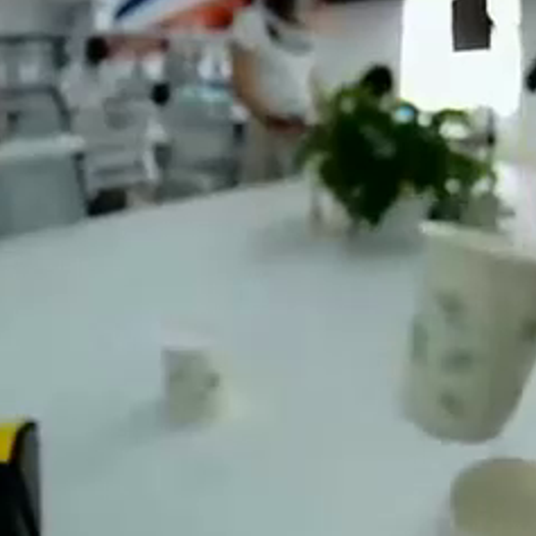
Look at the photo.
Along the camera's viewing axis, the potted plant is 81 centimeters out.
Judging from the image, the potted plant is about 38 centimeters long.
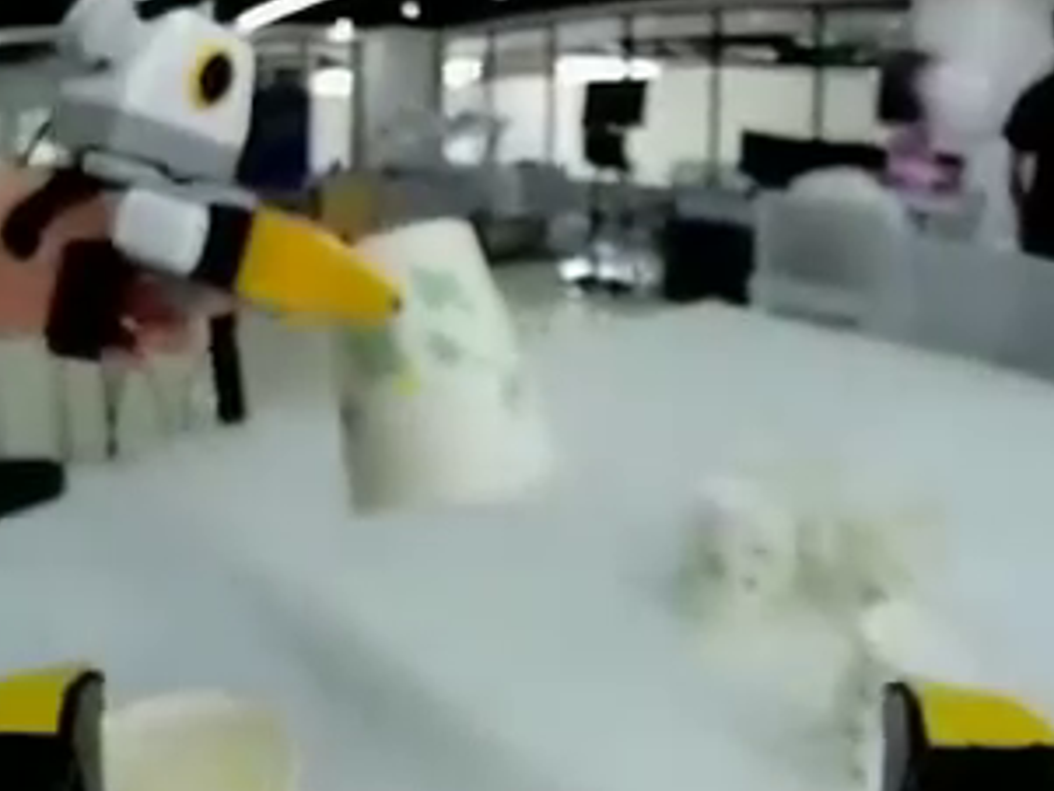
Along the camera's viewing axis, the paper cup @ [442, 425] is 23 centimeters out.
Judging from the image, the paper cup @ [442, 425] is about 9 centimeters long.
